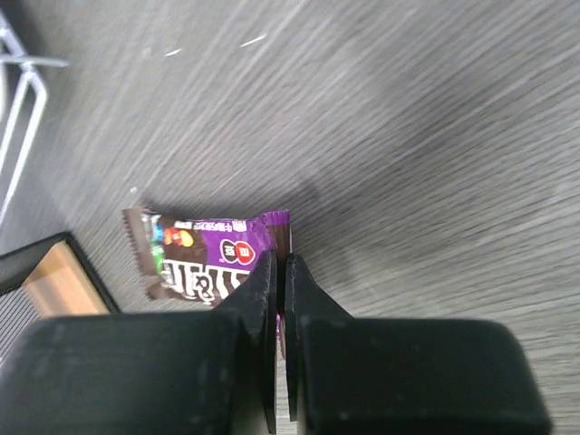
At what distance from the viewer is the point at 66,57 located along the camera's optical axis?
0.693 feet

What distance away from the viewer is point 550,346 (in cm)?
12.2

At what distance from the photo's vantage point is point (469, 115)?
10.9cm

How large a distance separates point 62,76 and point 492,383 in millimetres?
269

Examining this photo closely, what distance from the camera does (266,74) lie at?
14.3 centimetres

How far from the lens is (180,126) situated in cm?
18.0

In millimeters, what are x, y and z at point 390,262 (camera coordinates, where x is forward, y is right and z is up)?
(143, 40, -18)

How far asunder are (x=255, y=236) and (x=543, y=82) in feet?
0.38

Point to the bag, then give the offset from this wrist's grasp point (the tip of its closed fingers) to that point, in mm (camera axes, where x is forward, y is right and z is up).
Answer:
(200,254), offset (33, -44, -1)

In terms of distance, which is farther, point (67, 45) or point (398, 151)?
point (67, 45)

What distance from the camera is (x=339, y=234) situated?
15.2cm

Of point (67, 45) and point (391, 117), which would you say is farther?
point (67, 45)

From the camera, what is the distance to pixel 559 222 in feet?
0.35

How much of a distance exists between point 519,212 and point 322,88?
7.9 cm

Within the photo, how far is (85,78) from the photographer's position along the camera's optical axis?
0.21m

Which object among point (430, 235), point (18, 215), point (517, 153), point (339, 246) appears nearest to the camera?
point (517, 153)

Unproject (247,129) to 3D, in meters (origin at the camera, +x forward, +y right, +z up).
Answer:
(0.158, -0.019, 0.039)

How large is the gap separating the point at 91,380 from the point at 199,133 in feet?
0.51
